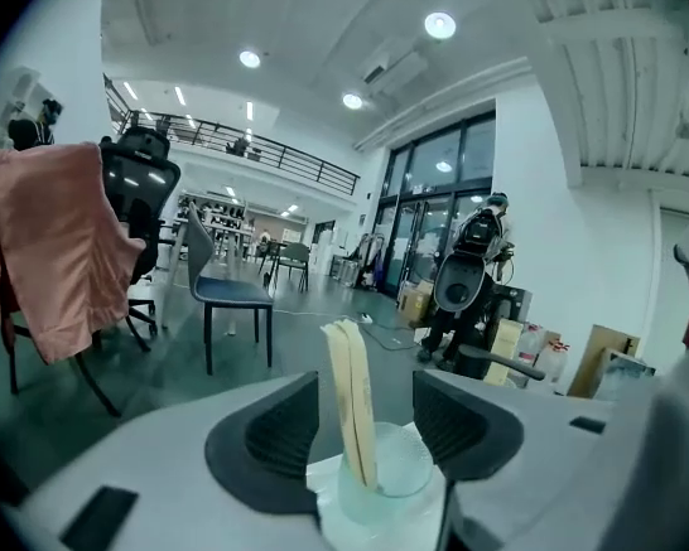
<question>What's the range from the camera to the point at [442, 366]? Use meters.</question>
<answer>I'd estimate 1.4 m.</answer>
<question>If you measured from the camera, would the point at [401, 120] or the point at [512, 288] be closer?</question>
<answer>The point at [512, 288] is in front.</answer>
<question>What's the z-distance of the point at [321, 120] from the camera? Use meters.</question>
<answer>Close to 5.1 m.</answer>
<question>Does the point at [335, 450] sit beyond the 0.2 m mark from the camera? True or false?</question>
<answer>True</answer>
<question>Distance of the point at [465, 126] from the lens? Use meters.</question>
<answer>Depth: 3.0 m.</answer>
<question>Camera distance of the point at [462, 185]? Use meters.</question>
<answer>The camera is 3.0 m from the point at [462, 185].</answer>
